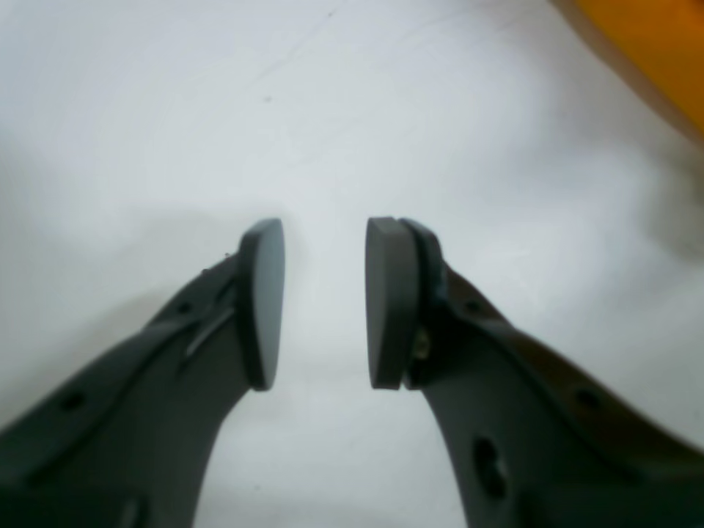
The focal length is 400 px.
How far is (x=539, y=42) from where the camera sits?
16.2 cm

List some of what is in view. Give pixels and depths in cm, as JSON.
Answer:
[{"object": "T-shirt", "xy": [701, 72], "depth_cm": 15.6}]

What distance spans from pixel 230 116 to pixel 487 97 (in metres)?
0.104

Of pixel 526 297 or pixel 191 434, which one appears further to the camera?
pixel 526 297

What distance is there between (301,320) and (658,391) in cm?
15.4

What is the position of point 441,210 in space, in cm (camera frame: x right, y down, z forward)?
(3.6, -2.2, 16.5)

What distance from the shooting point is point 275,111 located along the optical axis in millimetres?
161

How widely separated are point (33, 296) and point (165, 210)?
0.068 metres

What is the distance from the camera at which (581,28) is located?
6.38 inches

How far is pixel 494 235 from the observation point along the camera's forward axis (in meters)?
0.166

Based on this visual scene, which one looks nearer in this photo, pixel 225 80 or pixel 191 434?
pixel 191 434

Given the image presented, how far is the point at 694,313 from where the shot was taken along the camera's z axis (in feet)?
0.557

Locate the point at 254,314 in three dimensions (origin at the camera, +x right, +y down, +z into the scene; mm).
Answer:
(-22, 11, 87)

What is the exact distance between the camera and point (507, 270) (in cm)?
16.7

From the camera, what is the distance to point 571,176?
0.166 m

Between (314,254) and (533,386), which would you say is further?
(314,254)

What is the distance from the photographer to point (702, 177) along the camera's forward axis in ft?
0.547
